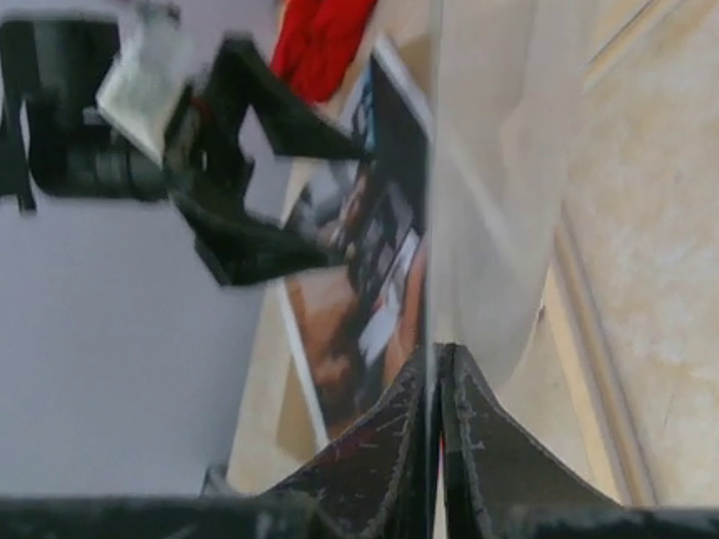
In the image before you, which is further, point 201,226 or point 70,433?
point 70,433

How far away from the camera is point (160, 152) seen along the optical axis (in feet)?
1.42

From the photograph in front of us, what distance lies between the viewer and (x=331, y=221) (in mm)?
745

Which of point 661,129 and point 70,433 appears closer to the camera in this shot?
point 661,129

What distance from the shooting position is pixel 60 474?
0.86 meters

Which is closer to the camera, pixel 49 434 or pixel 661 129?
pixel 661 129

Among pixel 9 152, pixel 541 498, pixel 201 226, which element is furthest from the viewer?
pixel 9 152

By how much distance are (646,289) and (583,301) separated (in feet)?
0.16

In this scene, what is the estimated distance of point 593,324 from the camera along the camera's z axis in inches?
16.02

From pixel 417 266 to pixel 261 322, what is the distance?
1.133 feet

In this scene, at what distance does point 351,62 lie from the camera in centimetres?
78.3

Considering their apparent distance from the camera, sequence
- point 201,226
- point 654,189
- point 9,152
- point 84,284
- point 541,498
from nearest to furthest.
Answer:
point 541,498
point 654,189
point 201,226
point 9,152
point 84,284

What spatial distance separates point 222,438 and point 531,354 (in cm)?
58.4

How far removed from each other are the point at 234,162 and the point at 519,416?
0.25 m

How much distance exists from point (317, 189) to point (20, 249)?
0.32 metres

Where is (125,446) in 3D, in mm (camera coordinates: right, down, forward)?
(-268, 206, 888)

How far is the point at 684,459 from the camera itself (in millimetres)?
337

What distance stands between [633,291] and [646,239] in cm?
3.0

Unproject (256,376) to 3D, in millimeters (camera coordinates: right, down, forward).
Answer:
(-115, 122, 856)

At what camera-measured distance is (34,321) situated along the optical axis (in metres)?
0.83

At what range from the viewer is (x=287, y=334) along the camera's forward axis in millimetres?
790

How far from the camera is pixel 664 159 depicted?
381 millimetres

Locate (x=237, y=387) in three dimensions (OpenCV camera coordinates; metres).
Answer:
(-0.149, 0.148, 0.940)
